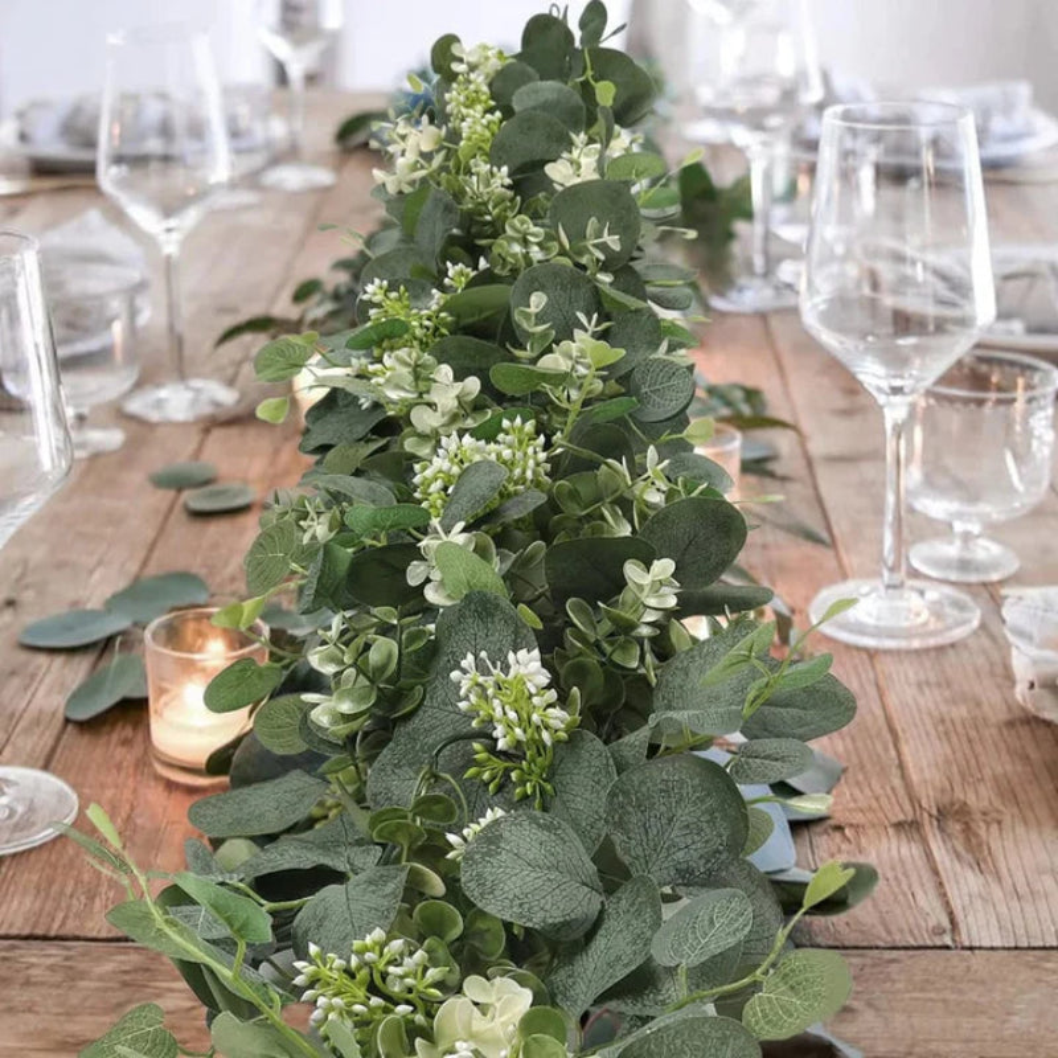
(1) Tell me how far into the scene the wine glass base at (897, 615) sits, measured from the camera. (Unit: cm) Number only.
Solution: 122.5
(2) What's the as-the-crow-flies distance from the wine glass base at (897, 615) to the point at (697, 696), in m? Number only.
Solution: 0.404
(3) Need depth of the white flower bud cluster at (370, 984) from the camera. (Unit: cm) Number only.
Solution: 78.9
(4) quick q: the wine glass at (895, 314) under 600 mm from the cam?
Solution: no
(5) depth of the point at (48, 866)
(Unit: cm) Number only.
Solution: 102.5
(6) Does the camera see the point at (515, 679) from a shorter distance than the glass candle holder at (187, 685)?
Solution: yes
